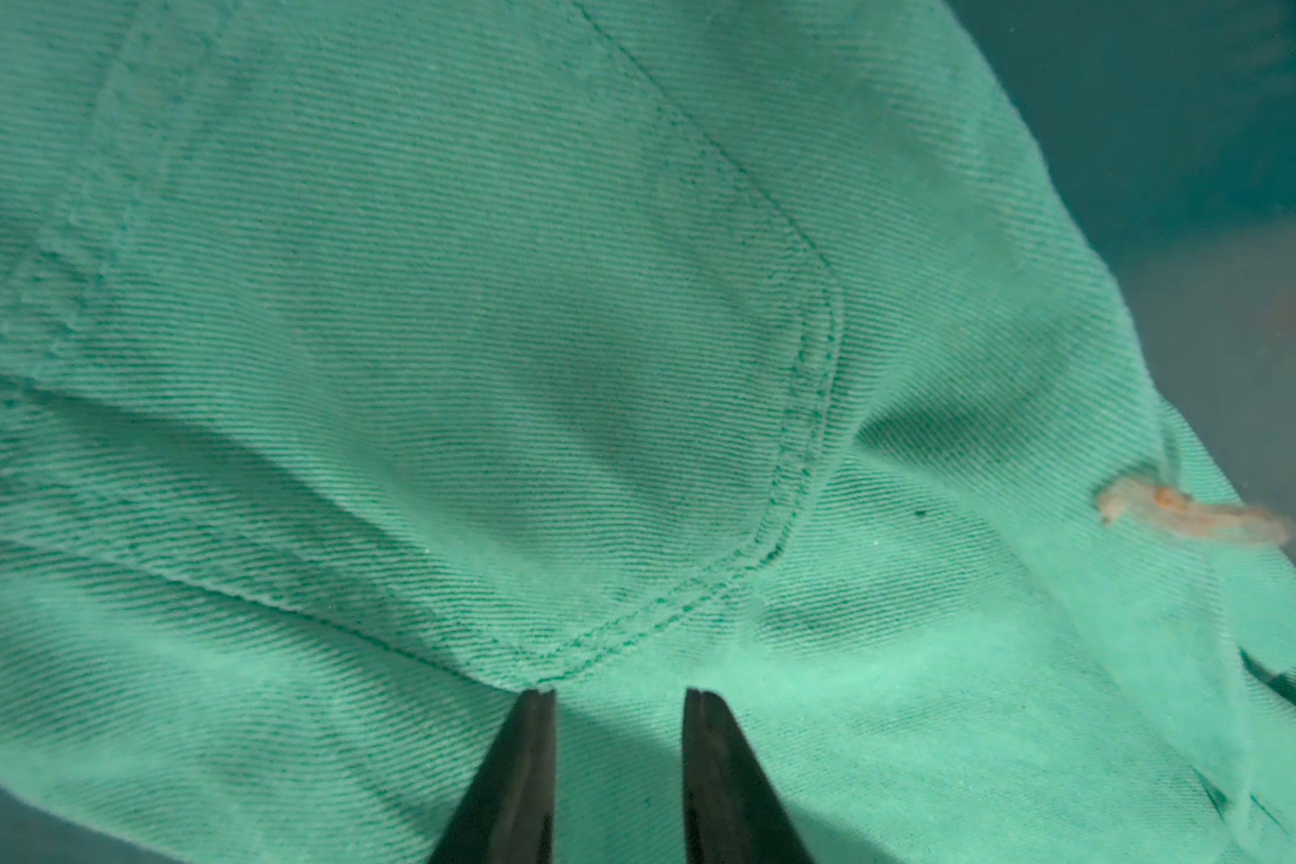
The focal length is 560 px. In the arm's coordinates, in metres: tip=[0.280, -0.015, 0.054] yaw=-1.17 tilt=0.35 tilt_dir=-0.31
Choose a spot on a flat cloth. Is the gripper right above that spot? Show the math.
Flat cloth: at (436, 358)
Going straight down, the gripper lands at: (595, 629)
Offset right in the picture ≈ -0.030 m
Offset up in the picture ≈ 0.057 m
Picture right, in the arm's axes = (cos(yaw), sin(yaw)) = (cos(-1.17), sin(-1.17)) = (0.390, -0.921)
Picture up, in the arm's axes = (-sin(yaw), cos(yaw)) = (0.921, 0.390)
Move = offset right × picture right + offset up × picture up = -0.030 × (0.390, -0.921) + 0.057 × (0.921, 0.390) = (0.041, 0.050) m
New position = tip + move = (0.280, -0.015) + (0.041, 0.050) = (0.321, 0.035) m
Length of the move = √(0.041² + 0.050²) = 0.065 m
Lined up (within 0.02 m)? 0.065 ≥ 0.02, so no
